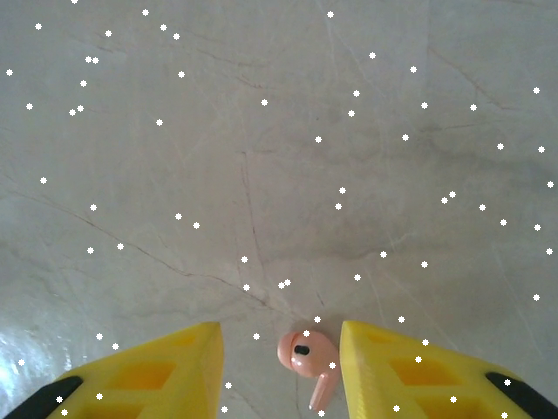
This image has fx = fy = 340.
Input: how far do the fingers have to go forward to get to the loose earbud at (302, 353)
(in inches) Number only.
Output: 0.8
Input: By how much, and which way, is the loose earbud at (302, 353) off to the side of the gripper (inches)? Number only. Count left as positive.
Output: -0.3
